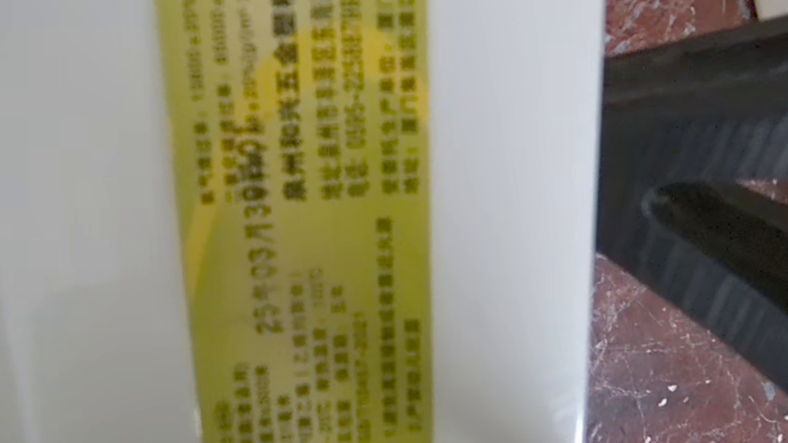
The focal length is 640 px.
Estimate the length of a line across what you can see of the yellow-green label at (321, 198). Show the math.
Actual span ≈ 2.9 cm
Endpoints: (179, 203), (426, 196)
Apparent span = √((426 − 179)² + (203 − 196)²) = 247 px
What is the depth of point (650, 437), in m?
0.24
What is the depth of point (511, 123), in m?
0.07
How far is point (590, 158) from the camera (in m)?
0.08
